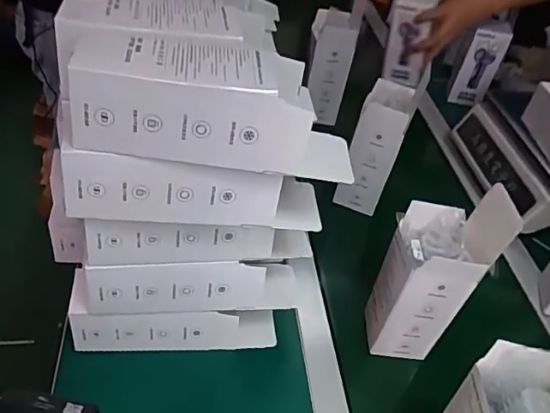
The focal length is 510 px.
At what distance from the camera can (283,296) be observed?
0.603 meters

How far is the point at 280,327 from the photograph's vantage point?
62.0cm

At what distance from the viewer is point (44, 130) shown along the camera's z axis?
1.912 meters

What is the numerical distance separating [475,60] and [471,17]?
0.134 meters

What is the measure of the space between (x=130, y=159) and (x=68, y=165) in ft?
0.174

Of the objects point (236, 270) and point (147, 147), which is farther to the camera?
point (236, 270)

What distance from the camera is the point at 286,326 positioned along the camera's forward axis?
61.7 cm

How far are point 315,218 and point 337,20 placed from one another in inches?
21.42

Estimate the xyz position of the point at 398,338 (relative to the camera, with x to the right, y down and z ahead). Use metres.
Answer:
(0.149, 0.163, 0.617)

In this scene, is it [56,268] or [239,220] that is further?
[56,268]

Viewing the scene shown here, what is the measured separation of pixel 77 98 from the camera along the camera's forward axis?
0.389m

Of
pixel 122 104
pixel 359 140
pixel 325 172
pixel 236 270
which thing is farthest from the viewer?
pixel 359 140

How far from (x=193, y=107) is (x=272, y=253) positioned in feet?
0.677

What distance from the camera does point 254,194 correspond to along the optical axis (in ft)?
1.539

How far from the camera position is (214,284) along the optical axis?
555mm

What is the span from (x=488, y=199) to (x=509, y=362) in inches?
6.92

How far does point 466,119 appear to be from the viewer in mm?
950

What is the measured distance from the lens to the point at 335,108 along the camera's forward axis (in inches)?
39.85

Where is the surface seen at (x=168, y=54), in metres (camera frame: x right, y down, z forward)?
(-0.089, -0.124, 0.426)

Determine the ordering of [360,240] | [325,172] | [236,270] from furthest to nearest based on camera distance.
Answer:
[360,240] > [236,270] > [325,172]

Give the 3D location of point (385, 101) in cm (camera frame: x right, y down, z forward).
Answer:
(15.9, -15.0, 76.3)

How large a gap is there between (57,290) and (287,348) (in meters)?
1.692

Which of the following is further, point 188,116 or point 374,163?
point 374,163
